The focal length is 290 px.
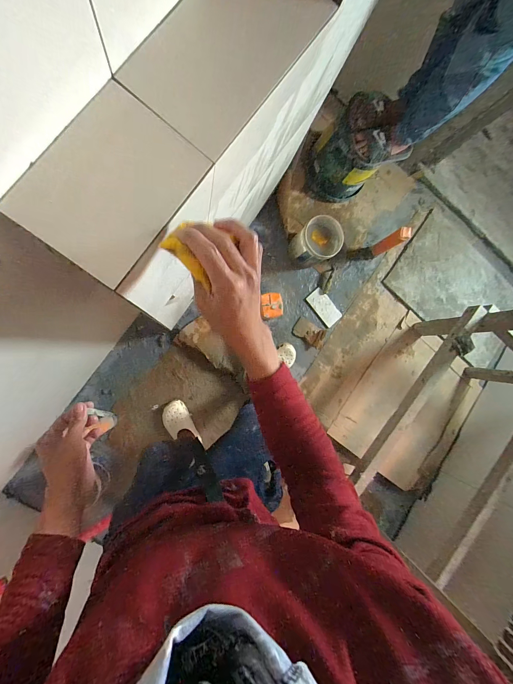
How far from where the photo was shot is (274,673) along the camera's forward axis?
5.32 inches

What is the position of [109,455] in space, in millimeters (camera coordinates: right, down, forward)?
(-625, 483, 1207)

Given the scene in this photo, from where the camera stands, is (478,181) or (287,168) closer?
(287,168)

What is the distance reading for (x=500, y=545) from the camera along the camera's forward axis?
995 millimetres

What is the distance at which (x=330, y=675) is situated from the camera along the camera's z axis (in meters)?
0.179

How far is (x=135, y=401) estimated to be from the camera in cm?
127.6

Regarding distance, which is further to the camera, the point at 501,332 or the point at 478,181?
the point at 478,181

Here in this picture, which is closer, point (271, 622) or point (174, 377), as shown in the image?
point (271, 622)

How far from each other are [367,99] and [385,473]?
176.5cm

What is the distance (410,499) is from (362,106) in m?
1.842

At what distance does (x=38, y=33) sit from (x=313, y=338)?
127.8 centimetres

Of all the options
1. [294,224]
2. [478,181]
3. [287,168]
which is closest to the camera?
[287,168]

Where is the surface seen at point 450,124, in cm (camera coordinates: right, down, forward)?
(88.6, -99.2, 130.9)

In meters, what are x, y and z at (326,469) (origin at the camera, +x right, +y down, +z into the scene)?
(0.089, 0.162, 0.361)

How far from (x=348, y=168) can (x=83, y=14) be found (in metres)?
1.161

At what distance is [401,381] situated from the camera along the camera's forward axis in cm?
157.3

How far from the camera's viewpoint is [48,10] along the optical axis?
0.239 m

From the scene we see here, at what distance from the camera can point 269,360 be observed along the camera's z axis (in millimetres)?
372

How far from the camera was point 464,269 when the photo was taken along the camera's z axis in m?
1.627

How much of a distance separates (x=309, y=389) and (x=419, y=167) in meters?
1.307

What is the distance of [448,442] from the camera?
150.8cm

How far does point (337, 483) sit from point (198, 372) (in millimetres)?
1051

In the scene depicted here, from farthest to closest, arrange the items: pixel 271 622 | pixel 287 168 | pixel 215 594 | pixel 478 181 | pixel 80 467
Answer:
1. pixel 478 181
2. pixel 287 168
3. pixel 80 467
4. pixel 215 594
5. pixel 271 622
